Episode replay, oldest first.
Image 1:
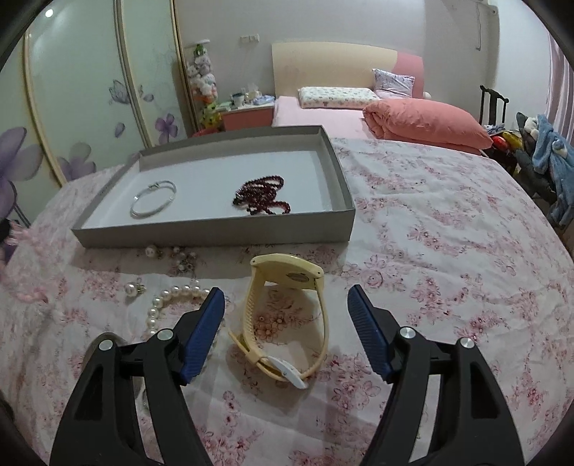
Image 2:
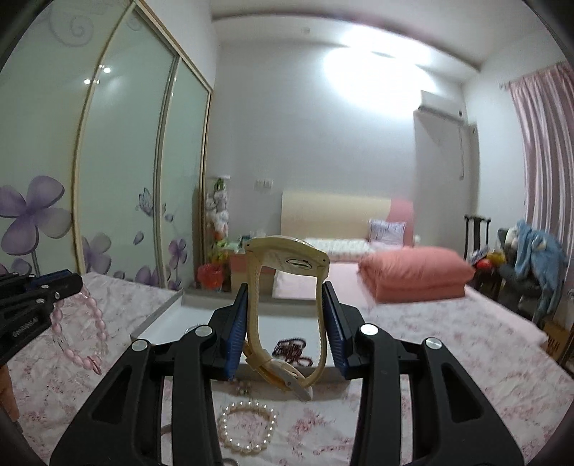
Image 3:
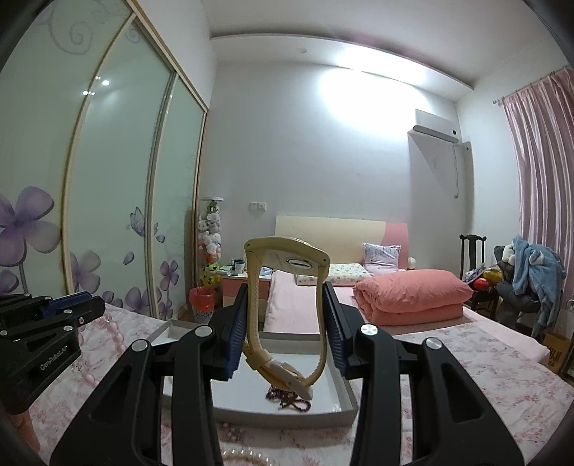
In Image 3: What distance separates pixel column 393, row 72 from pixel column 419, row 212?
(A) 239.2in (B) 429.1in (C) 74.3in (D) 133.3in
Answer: (C) 74.3in
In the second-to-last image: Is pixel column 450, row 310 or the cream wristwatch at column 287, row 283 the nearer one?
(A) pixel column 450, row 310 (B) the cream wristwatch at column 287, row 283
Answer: (A) pixel column 450, row 310
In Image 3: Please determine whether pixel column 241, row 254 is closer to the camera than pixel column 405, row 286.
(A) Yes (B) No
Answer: (B) No
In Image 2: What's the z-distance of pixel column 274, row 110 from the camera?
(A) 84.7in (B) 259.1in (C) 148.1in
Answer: (A) 84.7in
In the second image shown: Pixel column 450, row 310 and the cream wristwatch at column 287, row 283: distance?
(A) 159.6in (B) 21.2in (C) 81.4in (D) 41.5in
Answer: (D) 41.5in
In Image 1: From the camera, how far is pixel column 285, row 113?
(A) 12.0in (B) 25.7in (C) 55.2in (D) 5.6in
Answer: (C) 55.2in
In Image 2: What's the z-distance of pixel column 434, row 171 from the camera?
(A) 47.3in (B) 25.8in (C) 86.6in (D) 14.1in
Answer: (C) 86.6in
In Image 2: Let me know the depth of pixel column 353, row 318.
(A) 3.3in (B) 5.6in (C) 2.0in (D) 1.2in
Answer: (A) 3.3in
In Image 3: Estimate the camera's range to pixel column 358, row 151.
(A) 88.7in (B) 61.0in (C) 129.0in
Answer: (A) 88.7in
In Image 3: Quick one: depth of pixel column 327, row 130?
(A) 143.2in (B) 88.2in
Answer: (B) 88.2in
